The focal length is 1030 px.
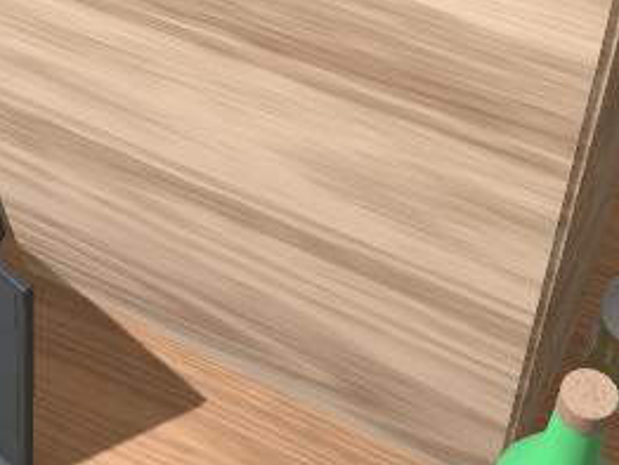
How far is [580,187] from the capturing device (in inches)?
21.48

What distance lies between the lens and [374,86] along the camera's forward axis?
562 mm

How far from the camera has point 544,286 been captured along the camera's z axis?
2.019 feet

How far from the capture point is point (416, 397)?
78.1 cm

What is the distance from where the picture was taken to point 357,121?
0.590 meters

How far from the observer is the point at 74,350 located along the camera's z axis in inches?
36.40
